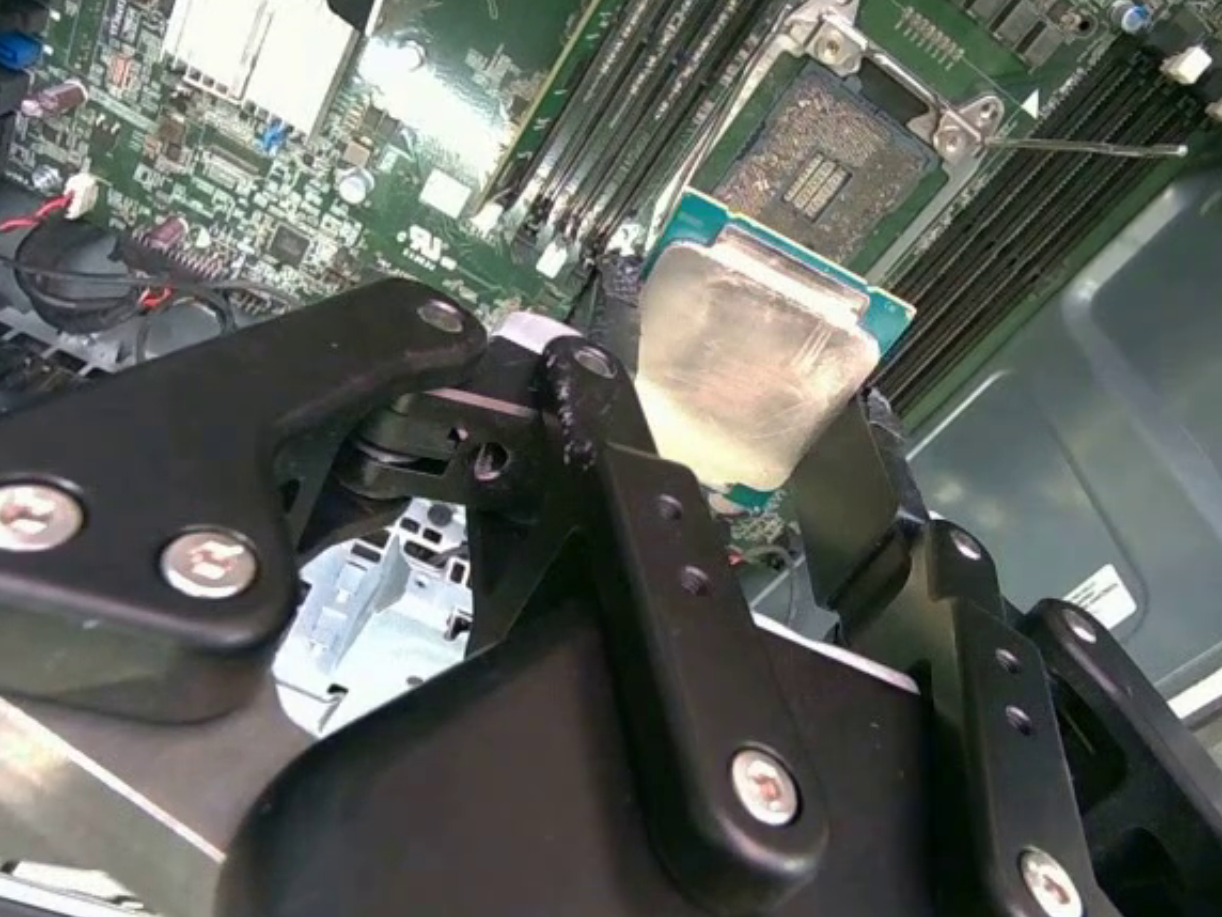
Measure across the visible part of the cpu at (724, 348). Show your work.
Actual span ≈ 4.0 cm
Opposite edges: (640, 303), (837, 409)
Span in pixels = √((837 − 640)² + (409 − 303)²) = 224 px
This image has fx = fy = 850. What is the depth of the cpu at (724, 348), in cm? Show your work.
Depth = focal length × actual span ÷ span in pixels = 850 × 4.0 ÷ 224 = 15.2 cm
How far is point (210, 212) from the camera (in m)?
0.273
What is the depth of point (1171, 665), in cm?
18.3
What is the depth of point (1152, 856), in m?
0.091
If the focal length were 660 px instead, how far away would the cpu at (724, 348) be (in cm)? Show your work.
Depth = focal length × actual span ÷ span in pixels = 660 × 4.0 ÷ 224 = 11.8 cm
